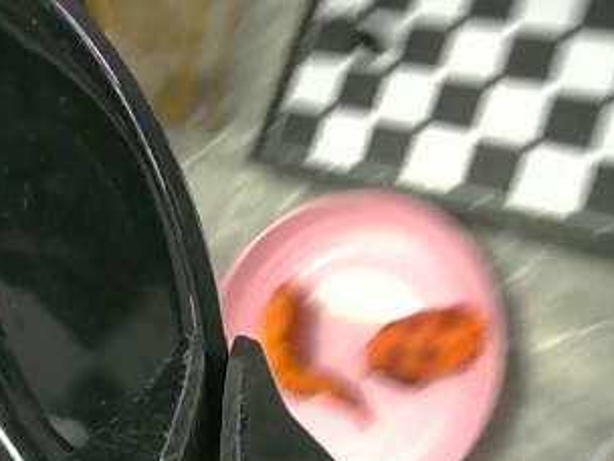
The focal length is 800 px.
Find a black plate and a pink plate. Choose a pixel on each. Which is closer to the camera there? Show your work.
Black plate: pixel (43, 253), depth: about 19.9 cm
Pink plate: pixel (376, 257), depth: about 51.9 cm
Compare the depths: 19.9 < 51.9
Closer: black plate
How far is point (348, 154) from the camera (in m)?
0.53
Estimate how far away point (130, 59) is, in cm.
58.7
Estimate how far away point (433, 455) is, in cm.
46.4
